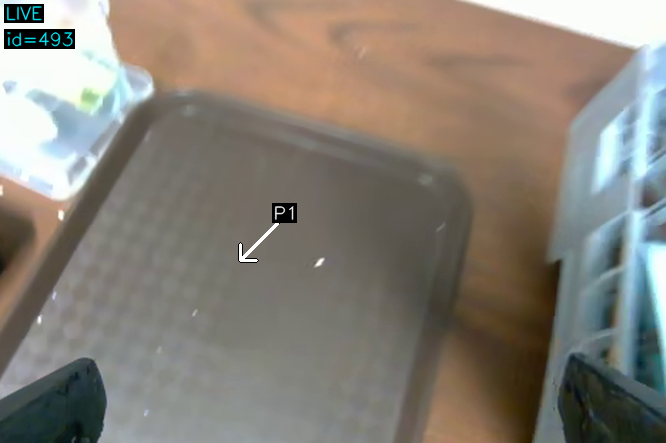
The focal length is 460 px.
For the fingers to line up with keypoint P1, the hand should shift 2.6 inches to the left.
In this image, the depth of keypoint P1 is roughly 14.2 inches.
